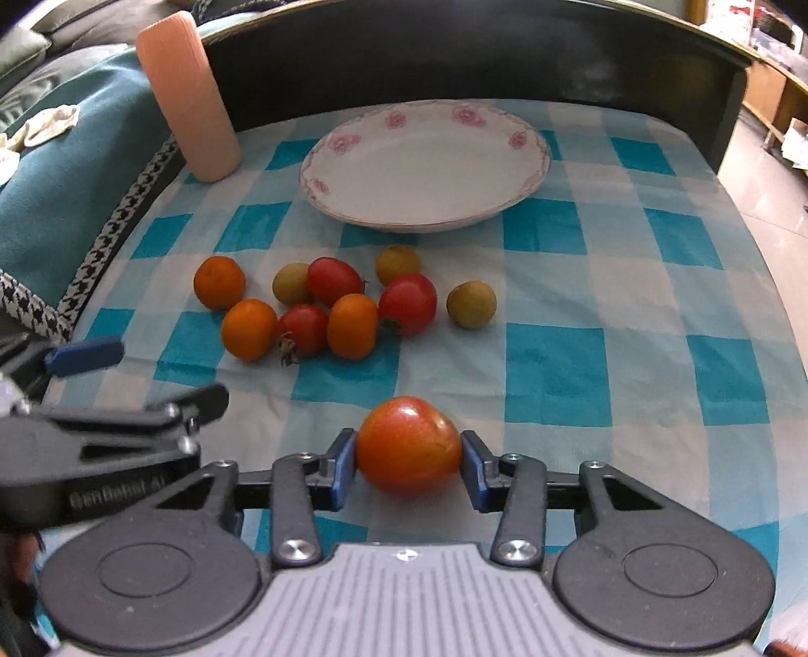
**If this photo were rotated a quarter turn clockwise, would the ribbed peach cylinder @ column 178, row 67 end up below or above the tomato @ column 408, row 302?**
above

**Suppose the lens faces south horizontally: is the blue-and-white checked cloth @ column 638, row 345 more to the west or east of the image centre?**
west

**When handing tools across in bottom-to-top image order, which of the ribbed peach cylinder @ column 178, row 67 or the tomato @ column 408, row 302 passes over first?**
the tomato

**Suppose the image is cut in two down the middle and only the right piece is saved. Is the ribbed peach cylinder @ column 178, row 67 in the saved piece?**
no

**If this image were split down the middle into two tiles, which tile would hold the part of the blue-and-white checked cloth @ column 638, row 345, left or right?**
right

